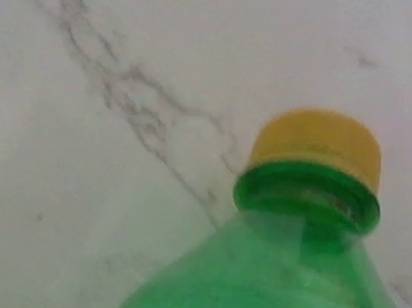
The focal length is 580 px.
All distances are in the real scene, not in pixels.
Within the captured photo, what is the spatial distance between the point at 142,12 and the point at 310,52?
0.166 ft

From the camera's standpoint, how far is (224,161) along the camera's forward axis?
0.15 meters

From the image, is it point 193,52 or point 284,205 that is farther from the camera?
point 193,52

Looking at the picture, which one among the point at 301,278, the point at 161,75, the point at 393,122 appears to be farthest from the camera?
the point at 393,122

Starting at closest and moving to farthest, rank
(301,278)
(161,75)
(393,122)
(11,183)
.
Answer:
1. (301,278)
2. (11,183)
3. (161,75)
4. (393,122)

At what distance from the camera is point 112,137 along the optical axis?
146 millimetres

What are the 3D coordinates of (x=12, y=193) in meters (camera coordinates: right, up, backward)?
(-0.046, -0.009, -0.133)

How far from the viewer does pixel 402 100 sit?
0.18 m

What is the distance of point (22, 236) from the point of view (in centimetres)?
13.1

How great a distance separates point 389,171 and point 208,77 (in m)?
0.06

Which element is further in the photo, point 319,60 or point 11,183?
point 319,60

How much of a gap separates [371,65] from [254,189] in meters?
0.08

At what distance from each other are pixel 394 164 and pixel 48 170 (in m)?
0.10

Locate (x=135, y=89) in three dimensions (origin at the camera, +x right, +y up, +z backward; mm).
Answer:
(-19, 17, -152)

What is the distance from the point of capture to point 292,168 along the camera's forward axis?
0.12 meters

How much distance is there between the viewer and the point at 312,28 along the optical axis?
178 millimetres

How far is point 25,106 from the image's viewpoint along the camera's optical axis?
14.0 centimetres

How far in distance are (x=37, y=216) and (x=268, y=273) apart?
0.204ft

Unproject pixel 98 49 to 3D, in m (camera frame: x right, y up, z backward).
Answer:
(-0.028, 0.027, -0.152)

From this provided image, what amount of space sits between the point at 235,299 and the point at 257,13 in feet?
0.34

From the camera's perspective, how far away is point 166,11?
162mm

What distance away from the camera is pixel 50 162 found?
138 millimetres

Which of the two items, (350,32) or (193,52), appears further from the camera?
(350,32)
